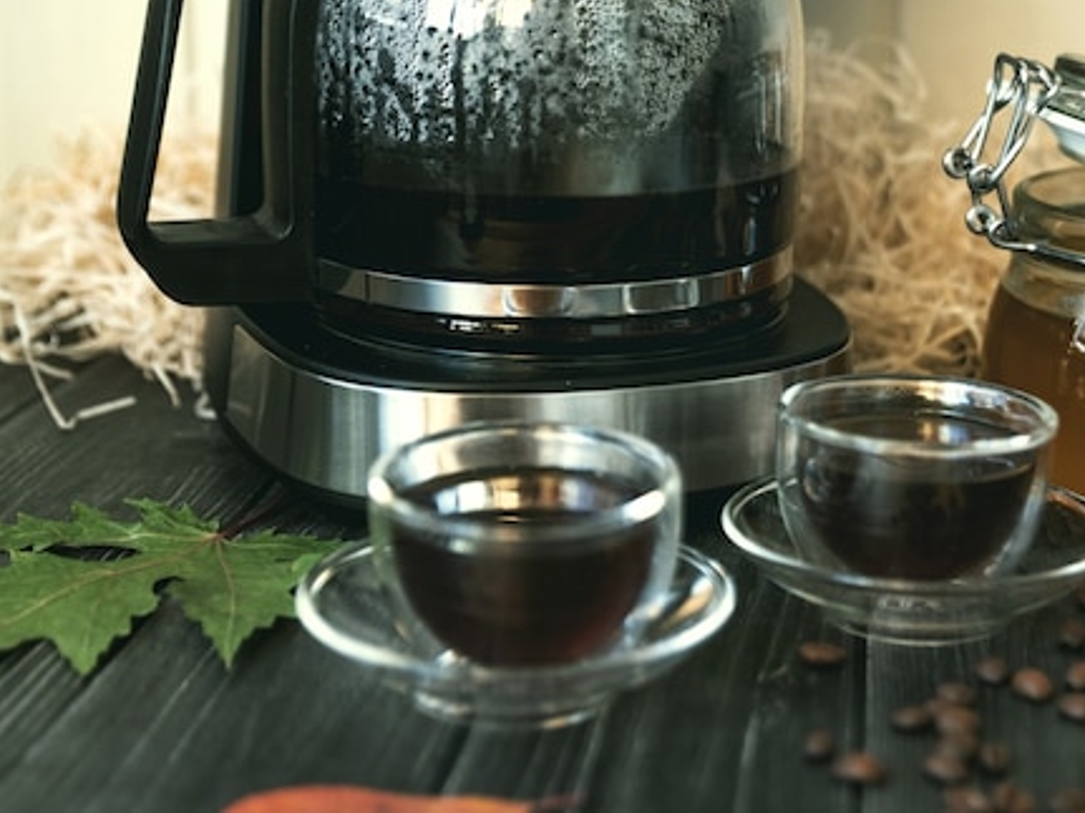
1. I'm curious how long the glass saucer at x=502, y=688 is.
10 centimeters
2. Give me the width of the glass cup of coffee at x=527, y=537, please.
8 centimeters
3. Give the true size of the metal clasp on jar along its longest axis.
5 centimeters
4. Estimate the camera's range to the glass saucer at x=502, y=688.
72 centimeters
